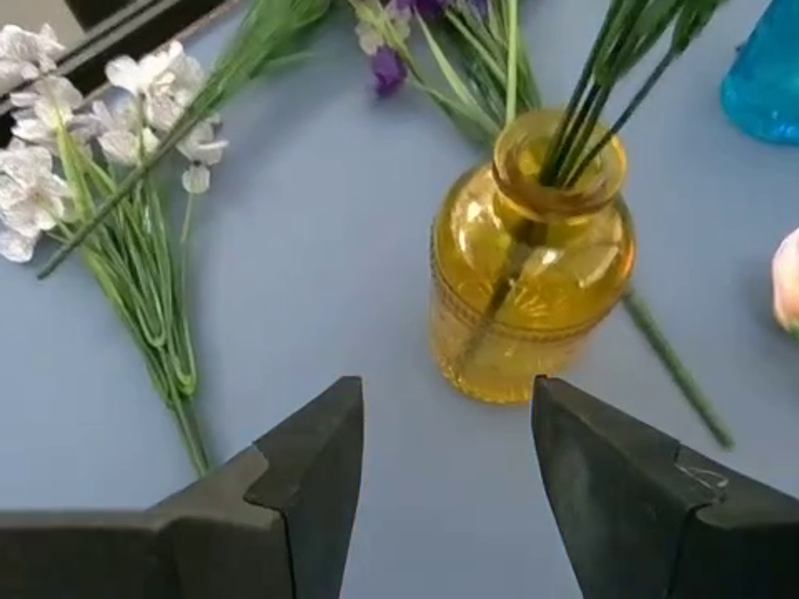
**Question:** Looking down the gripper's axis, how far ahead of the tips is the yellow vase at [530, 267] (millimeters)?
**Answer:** That'd be 50mm.

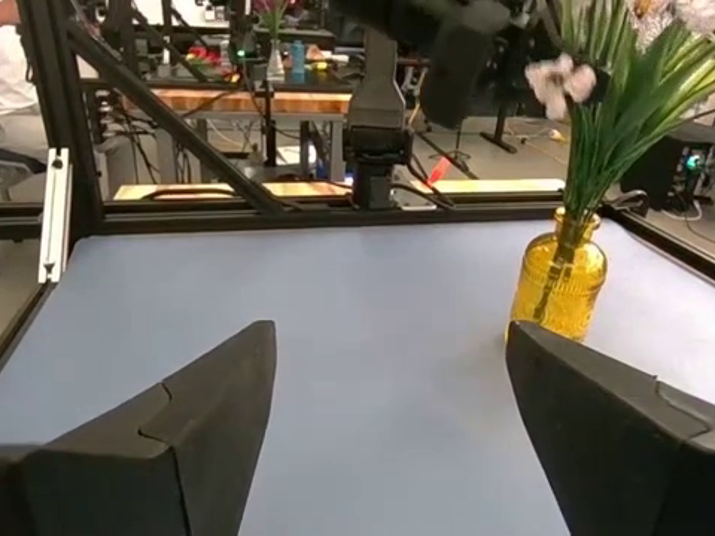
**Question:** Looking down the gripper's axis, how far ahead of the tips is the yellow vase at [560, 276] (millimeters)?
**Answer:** That'd be 264mm.

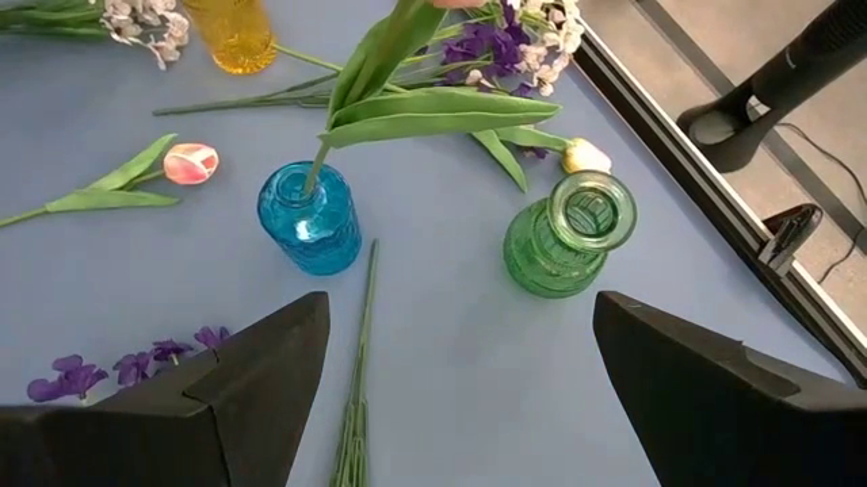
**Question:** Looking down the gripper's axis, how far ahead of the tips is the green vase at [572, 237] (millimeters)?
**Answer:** That'd be 136mm.

